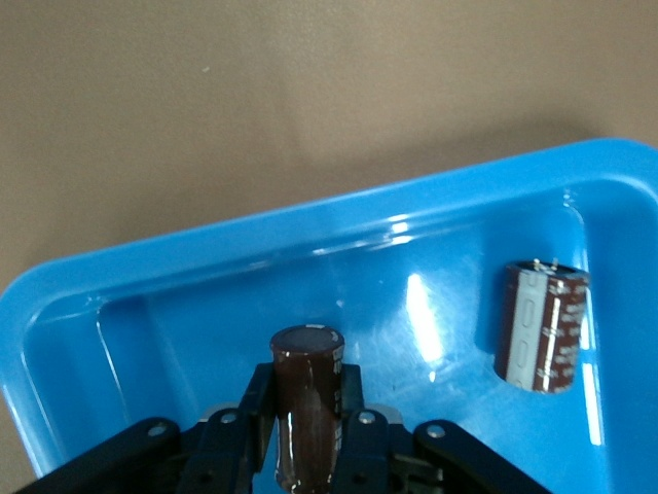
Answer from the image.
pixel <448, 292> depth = 17.3 cm.
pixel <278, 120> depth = 16.2 cm.
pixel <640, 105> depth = 16.2 cm.
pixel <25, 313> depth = 14.4 cm.
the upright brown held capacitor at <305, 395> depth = 14.1 cm.
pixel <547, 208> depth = 16.5 cm.
